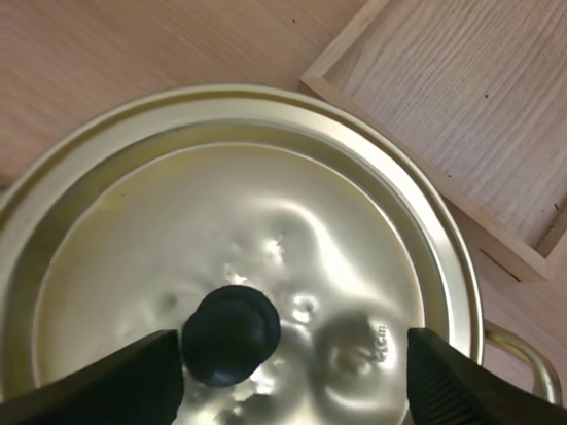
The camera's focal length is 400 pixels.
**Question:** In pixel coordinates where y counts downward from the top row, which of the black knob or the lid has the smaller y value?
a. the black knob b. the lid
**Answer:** b

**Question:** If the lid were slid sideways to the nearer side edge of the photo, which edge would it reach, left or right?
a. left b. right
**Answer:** a

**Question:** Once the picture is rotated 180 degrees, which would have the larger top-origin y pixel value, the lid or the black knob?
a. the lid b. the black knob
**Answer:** a

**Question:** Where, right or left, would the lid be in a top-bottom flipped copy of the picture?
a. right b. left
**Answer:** b

